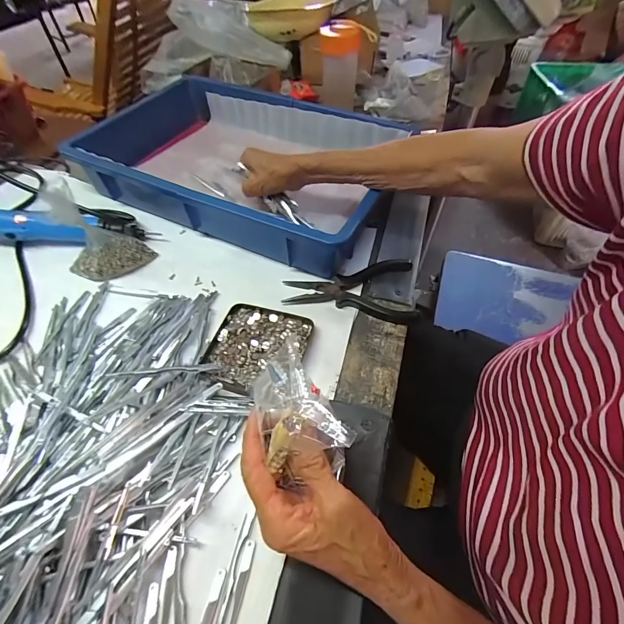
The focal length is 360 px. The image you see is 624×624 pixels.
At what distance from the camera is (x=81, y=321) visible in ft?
1.30

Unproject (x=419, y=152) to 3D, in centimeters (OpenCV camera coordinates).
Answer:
(11.2, -16.5, 36.8)

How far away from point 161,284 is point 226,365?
0.501ft

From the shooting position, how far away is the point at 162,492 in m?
0.28

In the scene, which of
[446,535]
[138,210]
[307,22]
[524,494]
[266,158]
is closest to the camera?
[524,494]

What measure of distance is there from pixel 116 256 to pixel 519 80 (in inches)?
99.05

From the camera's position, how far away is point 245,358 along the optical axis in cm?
36.3

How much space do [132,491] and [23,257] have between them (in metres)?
0.39

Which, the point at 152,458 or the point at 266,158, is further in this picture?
the point at 266,158

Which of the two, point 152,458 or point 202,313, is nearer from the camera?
point 152,458

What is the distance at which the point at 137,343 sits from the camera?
0.36 metres

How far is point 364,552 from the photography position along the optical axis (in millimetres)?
208

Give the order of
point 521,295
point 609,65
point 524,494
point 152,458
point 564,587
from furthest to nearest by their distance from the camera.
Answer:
point 609,65 > point 521,295 > point 152,458 > point 524,494 > point 564,587

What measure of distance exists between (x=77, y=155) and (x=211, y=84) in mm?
289

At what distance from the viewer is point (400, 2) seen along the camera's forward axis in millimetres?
1104

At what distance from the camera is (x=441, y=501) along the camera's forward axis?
492mm

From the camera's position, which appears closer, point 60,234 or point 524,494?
point 524,494

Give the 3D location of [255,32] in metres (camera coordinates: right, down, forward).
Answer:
(-0.127, -0.628, 0.797)

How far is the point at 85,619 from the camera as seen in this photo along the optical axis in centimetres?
23.0

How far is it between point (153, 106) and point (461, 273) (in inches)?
39.62

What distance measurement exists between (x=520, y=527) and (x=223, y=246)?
1.389 ft

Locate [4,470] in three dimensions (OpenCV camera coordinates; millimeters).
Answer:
(-241, 124, 278)

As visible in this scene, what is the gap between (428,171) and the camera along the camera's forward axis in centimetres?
37.3
